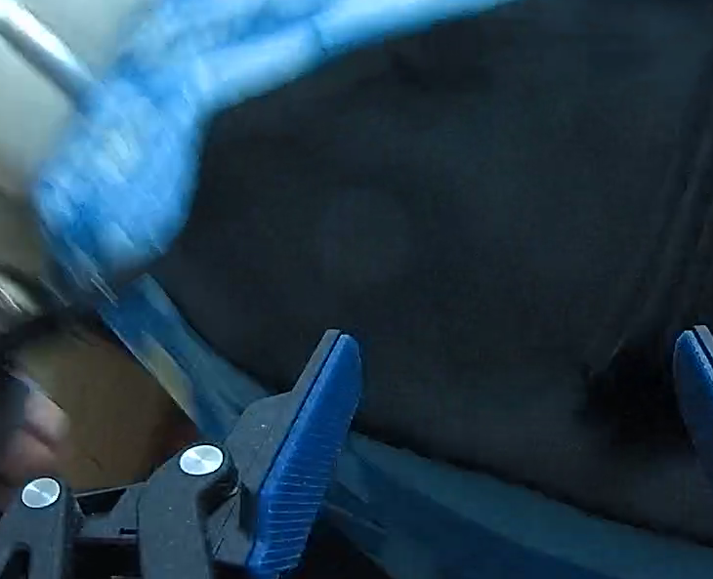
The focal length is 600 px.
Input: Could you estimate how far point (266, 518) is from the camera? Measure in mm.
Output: It's about 78 mm away.
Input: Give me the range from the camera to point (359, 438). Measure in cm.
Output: 22.4 cm, roughly.
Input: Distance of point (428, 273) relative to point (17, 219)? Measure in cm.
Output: Looks like 107.9 cm.
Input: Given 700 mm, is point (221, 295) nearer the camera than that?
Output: yep
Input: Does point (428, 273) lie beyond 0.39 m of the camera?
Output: nope
